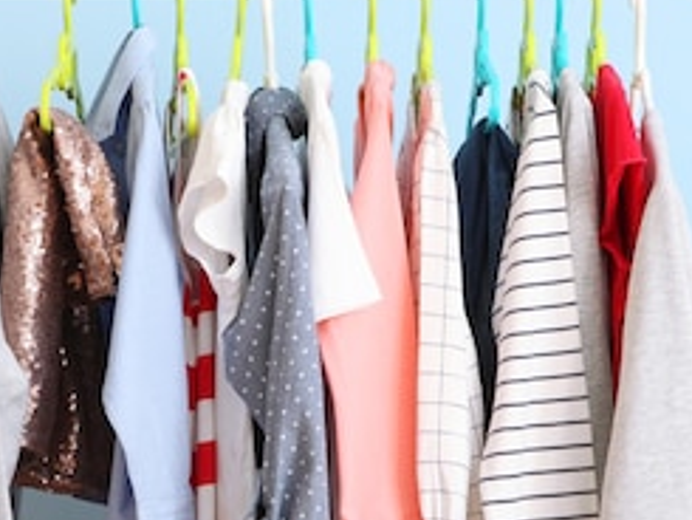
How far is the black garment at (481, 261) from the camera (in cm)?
193.3
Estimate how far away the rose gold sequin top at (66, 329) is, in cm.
186.5
